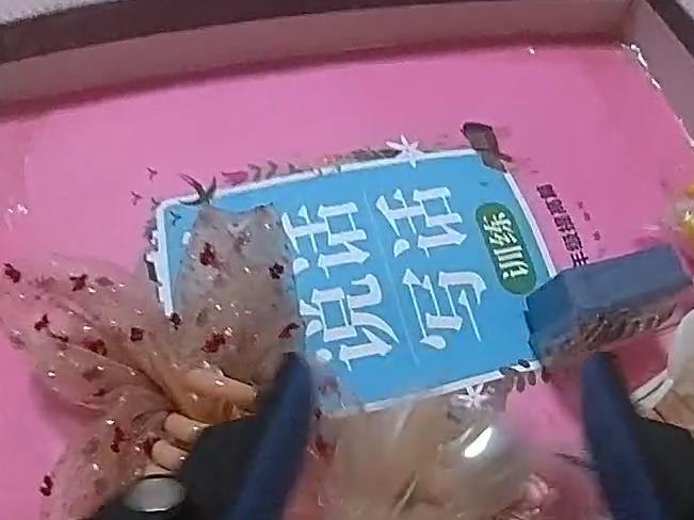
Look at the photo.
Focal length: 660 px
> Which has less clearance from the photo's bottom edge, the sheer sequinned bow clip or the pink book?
The sheer sequinned bow clip.
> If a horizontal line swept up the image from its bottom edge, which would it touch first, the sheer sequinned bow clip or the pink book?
The sheer sequinned bow clip.
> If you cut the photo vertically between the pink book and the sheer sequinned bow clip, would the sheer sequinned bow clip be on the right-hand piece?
No.
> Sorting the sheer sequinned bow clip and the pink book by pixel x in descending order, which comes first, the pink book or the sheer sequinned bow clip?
The pink book.
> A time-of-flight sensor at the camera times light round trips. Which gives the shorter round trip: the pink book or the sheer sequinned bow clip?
The sheer sequinned bow clip.
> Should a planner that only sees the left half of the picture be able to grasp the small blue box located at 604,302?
No.
